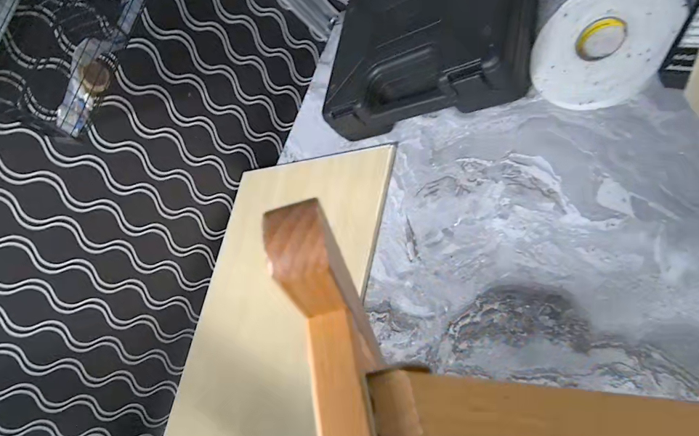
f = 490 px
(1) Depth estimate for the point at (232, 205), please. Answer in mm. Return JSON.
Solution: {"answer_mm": 760}
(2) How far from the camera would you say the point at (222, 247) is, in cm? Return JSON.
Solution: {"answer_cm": 73.1}
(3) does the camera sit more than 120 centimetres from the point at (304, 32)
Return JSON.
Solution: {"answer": false}
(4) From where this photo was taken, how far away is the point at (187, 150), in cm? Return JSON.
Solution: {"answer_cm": 69.6}
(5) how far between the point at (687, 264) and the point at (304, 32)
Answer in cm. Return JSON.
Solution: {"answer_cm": 62.6}
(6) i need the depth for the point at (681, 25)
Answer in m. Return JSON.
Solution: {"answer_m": 0.422}
